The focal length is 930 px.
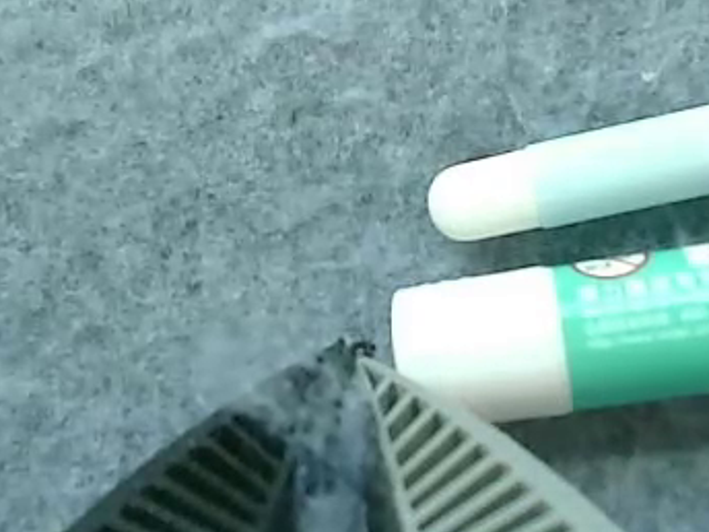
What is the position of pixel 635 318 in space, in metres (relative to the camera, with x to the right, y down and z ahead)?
(0.035, 0.006, 0.114)

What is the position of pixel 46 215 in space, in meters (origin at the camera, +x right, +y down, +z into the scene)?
(-0.050, -0.008, 0.152)

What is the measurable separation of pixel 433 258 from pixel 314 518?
40 mm

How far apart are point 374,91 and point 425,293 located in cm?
3.6

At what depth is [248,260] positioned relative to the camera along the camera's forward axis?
0.473 ft

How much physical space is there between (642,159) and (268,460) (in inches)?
2.48

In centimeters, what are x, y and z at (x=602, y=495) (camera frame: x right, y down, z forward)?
(3.4, 3.2, 13.0)

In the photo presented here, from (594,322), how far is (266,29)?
0.070 metres

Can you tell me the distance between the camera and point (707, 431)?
5.05 inches

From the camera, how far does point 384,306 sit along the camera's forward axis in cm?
13.9

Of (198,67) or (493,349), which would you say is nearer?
(493,349)

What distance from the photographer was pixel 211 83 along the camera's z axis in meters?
0.148

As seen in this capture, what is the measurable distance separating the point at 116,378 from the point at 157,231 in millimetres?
24

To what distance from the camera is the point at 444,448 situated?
4.29 inches

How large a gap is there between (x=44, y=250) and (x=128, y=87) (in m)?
0.030

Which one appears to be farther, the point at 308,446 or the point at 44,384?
the point at 44,384

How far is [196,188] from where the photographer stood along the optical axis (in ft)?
0.482

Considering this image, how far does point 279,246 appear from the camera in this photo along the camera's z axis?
143 millimetres

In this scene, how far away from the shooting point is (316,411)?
122 mm

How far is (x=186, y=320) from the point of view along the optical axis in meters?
0.145
